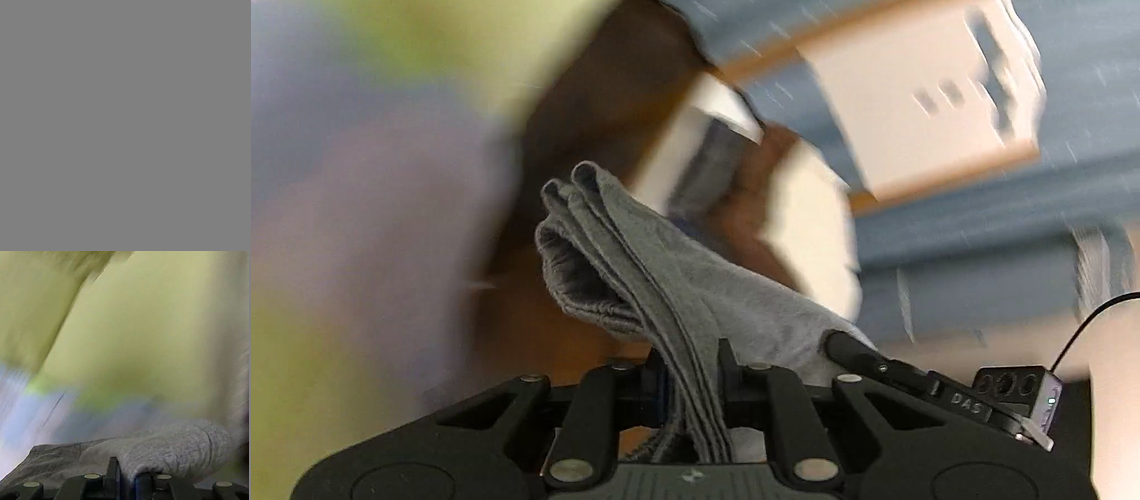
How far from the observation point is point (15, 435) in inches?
27.81

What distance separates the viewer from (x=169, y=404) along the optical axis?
477 mm

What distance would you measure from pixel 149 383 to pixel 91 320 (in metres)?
0.366

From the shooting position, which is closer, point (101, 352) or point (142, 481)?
point (142, 481)

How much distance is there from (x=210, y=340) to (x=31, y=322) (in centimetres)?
59.7

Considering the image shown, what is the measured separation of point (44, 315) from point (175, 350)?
0.564 metres

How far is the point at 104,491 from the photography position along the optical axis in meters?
0.091

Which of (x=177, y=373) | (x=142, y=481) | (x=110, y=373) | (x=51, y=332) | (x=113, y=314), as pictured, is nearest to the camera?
(x=142, y=481)

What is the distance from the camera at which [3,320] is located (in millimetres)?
820

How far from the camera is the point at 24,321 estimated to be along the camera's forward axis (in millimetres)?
865

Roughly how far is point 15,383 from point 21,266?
0.395 m

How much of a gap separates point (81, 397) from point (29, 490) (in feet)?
1.569

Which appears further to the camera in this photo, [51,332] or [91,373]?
[51,332]

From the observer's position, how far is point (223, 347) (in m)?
0.563

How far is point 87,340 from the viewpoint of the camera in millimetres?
754

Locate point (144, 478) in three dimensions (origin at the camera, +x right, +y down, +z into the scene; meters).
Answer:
(0.008, 0.040, 0.102)

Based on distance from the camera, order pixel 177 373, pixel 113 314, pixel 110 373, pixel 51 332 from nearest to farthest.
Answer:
pixel 177 373 < pixel 110 373 < pixel 113 314 < pixel 51 332

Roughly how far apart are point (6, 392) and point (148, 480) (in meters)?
0.803

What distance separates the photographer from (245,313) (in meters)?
0.644

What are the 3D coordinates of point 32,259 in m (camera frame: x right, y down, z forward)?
(-0.318, -0.405, 0.875)

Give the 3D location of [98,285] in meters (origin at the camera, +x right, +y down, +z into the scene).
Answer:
(-0.088, -0.303, 0.899)

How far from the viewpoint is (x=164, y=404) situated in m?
0.474

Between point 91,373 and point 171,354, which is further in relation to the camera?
point 91,373
